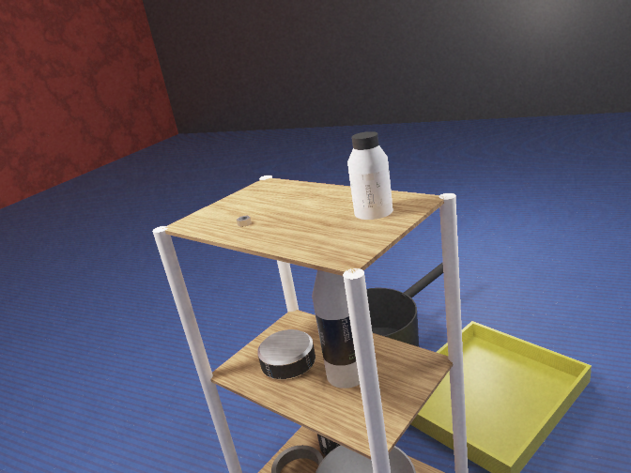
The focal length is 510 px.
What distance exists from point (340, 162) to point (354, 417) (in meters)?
2.053

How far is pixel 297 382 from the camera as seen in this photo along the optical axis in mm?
737

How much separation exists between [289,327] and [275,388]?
0.495ft

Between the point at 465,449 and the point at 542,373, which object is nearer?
the point at 465,449

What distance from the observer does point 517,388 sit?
1001 millimetres

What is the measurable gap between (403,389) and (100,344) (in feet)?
3.295

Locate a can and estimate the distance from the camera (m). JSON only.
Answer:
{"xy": [286, 354], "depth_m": 0.744}

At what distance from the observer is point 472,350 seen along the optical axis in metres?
1.124

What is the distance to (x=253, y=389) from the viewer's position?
0.740m

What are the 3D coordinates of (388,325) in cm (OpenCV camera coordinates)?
(18.0, 21.9, 124.6)

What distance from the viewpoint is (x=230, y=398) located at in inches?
43.83

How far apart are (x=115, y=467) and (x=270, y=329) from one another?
439 mm

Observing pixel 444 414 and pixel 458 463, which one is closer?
pixel 458 463

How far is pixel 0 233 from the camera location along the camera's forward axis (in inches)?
95.68

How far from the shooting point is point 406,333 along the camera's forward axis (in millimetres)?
1062

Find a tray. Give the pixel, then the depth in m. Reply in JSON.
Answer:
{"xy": [504, 398], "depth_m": 0.982}

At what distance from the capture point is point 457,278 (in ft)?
2.186

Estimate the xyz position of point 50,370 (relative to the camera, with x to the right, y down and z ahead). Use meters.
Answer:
(-0.688, 0.347, 1.322)

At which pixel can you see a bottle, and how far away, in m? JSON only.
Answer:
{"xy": [369, 177], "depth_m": 0.576}

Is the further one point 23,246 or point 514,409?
point 23,246
